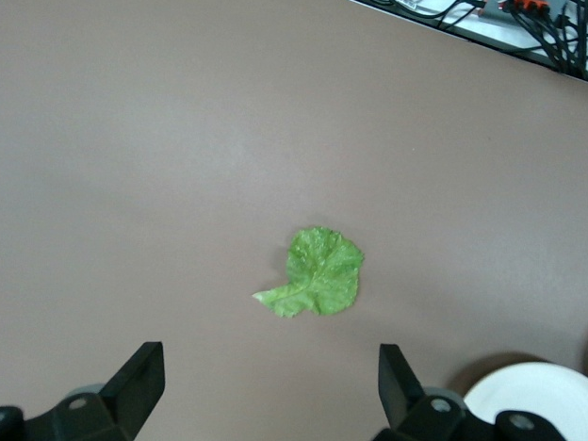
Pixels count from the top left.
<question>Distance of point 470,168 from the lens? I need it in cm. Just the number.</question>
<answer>52.2</answer>
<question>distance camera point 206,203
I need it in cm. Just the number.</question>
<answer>56.0</answer>
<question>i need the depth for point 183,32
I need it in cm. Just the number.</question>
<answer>56.2</answer>
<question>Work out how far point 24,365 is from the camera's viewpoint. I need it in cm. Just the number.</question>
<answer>59.2</answer>
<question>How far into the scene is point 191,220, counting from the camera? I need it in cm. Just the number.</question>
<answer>56.2</answer>
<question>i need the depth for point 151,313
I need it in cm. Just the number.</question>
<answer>57.0</answer>
